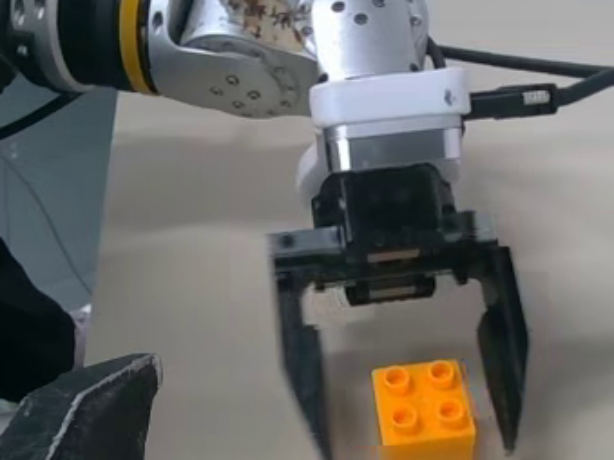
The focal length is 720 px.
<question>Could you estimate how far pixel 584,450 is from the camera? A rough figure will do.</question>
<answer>25 centimetres</answer>
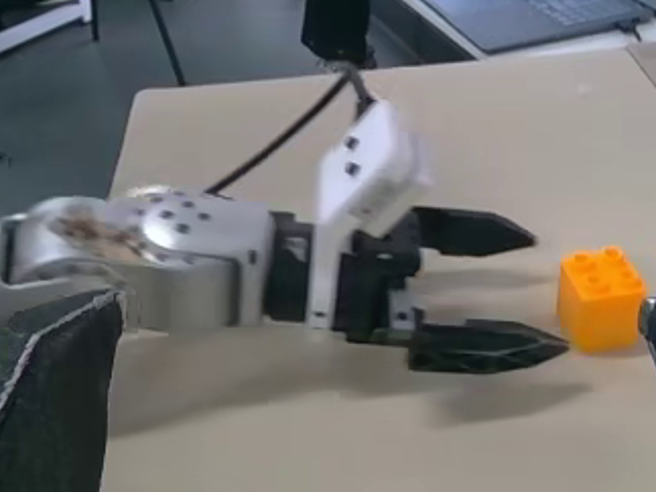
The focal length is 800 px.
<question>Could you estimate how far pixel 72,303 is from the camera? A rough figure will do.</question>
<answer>9 centimetres</answer>
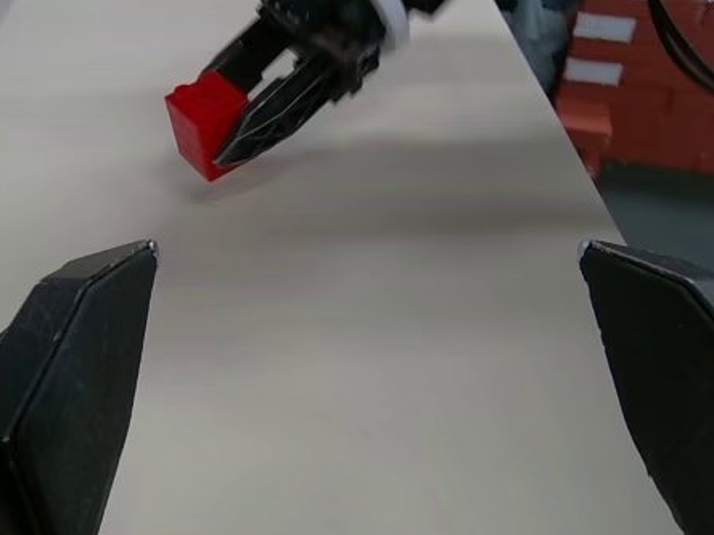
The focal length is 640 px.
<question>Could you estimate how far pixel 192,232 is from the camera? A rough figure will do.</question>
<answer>32 centimetres</answer>
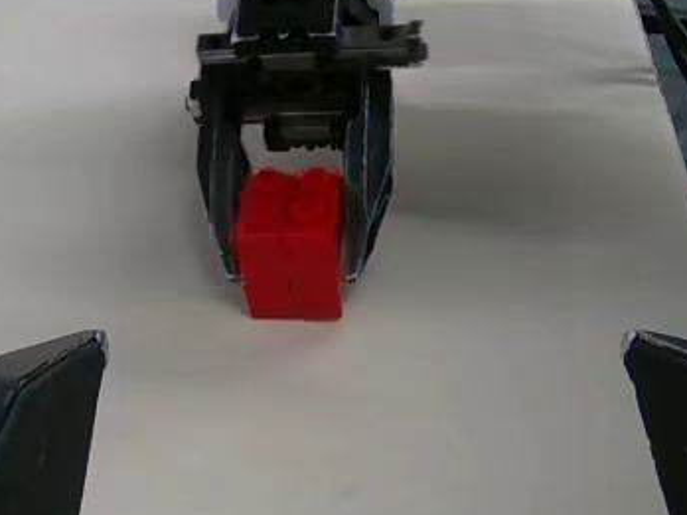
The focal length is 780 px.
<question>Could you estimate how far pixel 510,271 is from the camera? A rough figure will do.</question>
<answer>27 centimetres</answer>
